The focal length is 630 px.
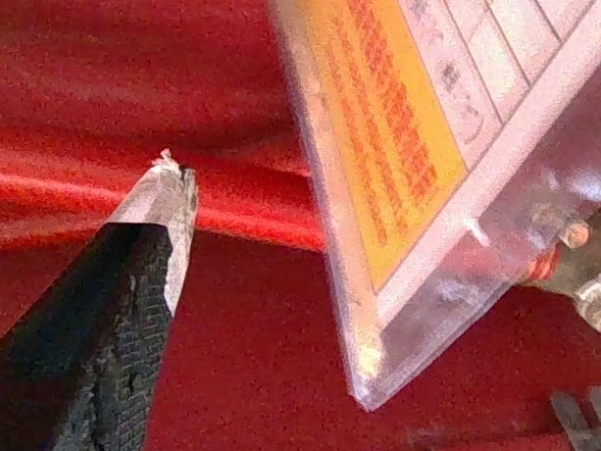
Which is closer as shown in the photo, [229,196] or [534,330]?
[229,196]

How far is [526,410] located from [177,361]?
158 millimetres

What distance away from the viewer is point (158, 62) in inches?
9.89

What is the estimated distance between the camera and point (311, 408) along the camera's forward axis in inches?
10.02

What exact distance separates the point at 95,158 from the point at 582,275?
162mm

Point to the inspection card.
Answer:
[456, 51]

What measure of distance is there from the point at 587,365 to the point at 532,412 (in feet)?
0.174

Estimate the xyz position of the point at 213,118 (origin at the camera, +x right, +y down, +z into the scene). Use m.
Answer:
(-0.035, -0.044, 0.267)

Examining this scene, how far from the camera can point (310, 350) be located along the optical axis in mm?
272

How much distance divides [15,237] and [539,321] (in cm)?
25.0

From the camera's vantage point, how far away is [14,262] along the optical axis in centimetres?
25.7

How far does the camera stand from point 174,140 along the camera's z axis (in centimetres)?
26.9

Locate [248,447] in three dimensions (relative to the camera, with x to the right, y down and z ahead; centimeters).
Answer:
(-1.8, 8.1, 23.7)

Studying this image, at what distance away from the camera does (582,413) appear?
0.291 m

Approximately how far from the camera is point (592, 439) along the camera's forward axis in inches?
10.36

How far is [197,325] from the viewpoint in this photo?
26.2cm
